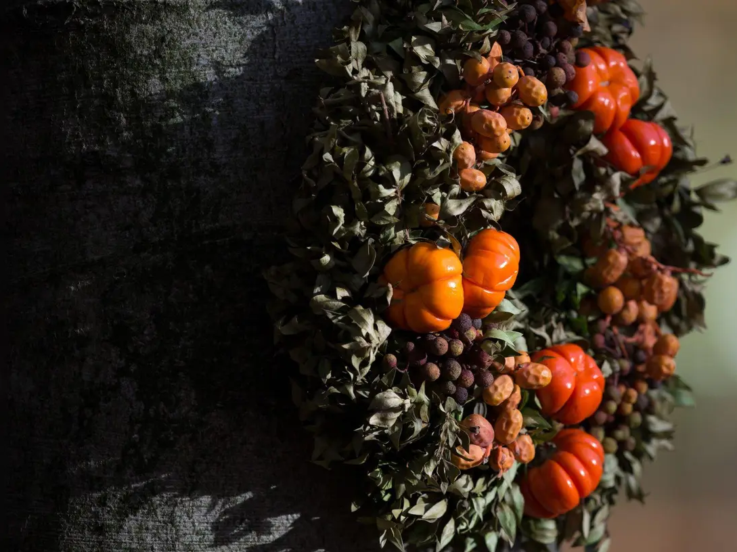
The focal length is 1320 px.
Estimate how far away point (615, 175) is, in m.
0.729
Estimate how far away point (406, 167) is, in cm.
64.8
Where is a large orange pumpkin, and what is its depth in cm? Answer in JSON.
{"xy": [423, 287], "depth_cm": 63.7}
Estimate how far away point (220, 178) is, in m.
0.680
